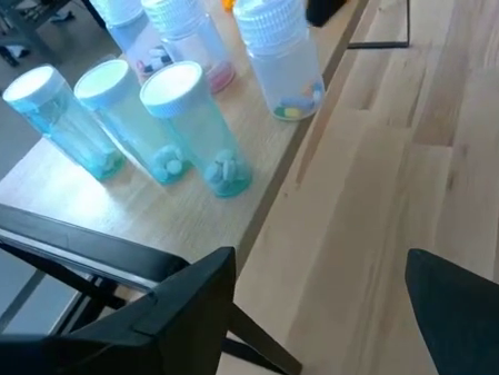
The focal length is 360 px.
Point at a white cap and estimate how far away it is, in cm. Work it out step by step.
Position in the image: (32, 89)
Endpoints: (10, 104), (58, 72)
Span in pixels = sqrt((58 - 10)^2 + (104 - 72)^2) = 58 px
True span: about 2.6 cm
Distance = focal length * true span / span in pixels = 360 * 2.6 / 58 = 16.1 cm
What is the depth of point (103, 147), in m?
0.205
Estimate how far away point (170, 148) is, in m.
0.187
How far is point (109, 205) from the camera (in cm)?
19.9
